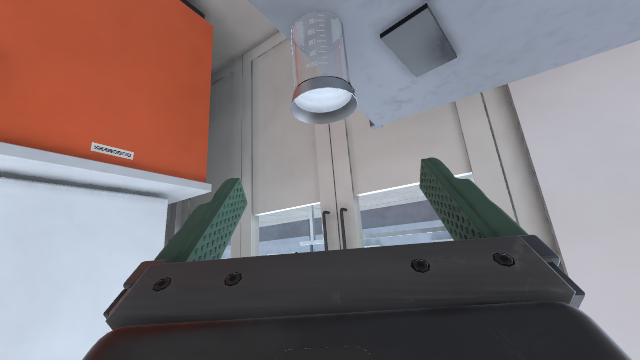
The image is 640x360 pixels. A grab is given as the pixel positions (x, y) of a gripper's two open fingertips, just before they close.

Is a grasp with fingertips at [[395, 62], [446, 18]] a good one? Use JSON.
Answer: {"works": true}

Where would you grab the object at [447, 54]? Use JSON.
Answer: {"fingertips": [[392, 61], [452, 26]]}

